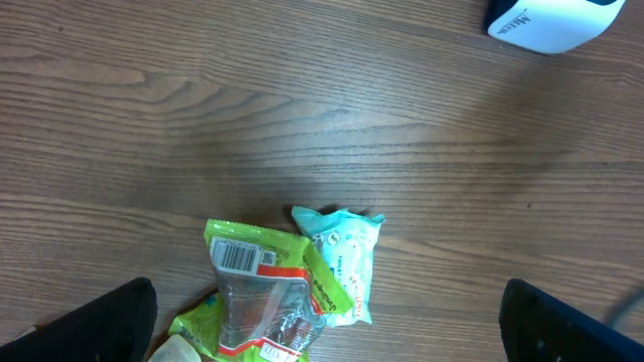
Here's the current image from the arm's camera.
Q: In 3D, how far are the fingertips from the barcode at (235, 254)?
A: Looks like 0.164 meters.
